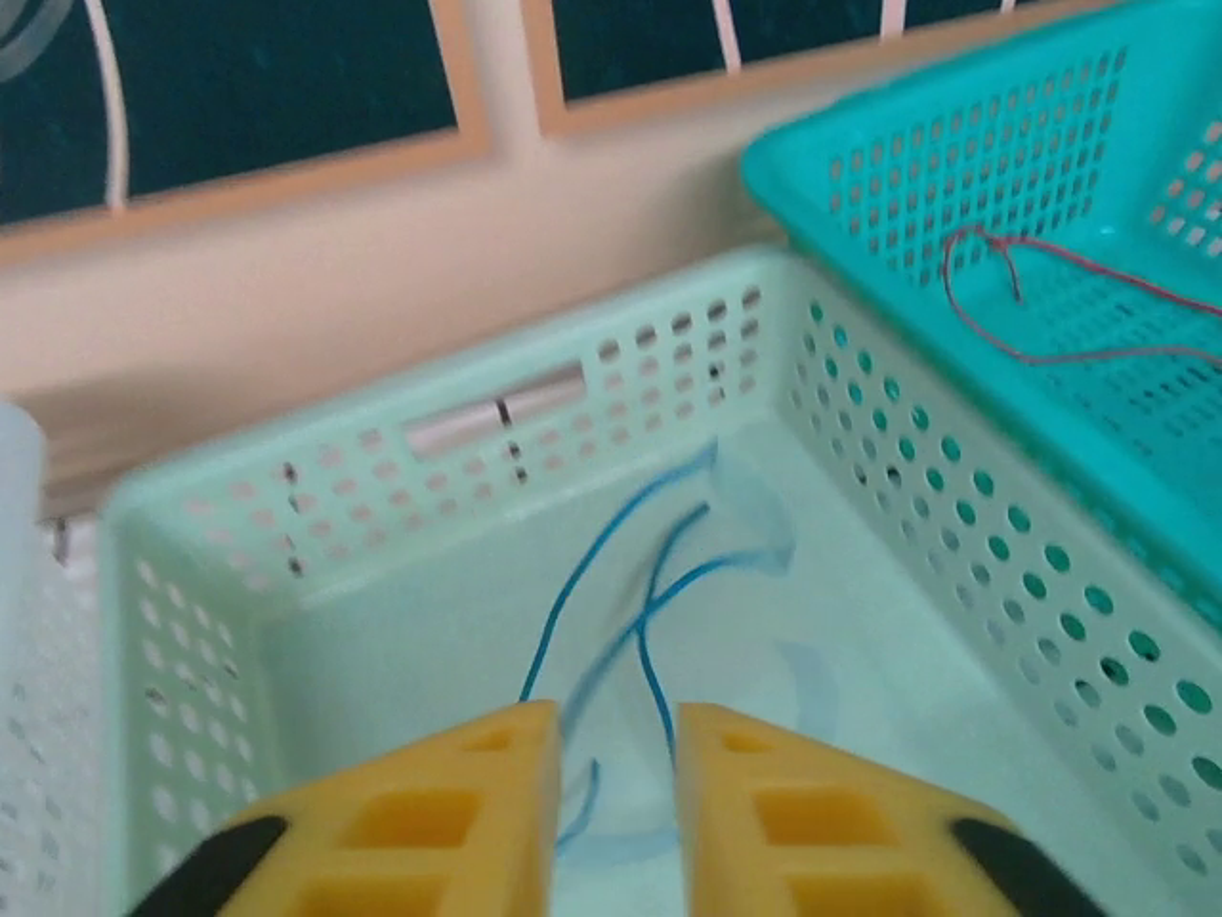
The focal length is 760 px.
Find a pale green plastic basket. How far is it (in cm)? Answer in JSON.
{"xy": [325, 593], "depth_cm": 29.2}
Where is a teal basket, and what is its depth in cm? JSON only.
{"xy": [1072, 134], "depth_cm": 35.3}
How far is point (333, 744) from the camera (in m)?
0.259
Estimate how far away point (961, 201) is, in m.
0.346
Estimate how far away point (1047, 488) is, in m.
0.204
